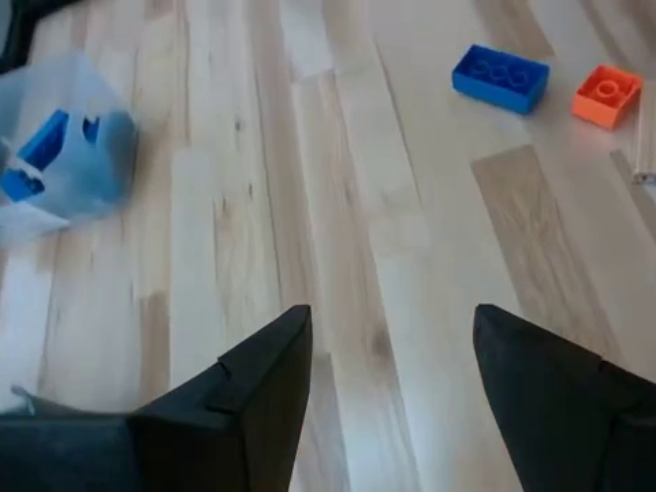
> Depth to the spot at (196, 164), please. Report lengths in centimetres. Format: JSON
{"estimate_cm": 42.7}
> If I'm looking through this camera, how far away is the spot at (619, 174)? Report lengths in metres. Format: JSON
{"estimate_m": 0.288}
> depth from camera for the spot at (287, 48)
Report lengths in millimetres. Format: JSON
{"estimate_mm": 450}
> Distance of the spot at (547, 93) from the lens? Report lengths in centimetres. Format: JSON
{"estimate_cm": 33.1}
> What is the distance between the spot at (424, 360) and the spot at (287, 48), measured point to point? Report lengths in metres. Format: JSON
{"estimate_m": 0.336}
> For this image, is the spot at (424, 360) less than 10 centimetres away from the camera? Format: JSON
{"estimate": false}
